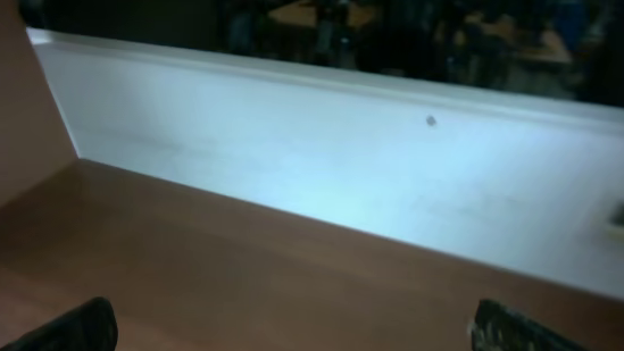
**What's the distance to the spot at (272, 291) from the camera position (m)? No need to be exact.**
0.79 m

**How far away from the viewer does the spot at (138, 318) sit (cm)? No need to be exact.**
71 cm

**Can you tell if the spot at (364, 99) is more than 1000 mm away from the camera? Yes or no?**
no

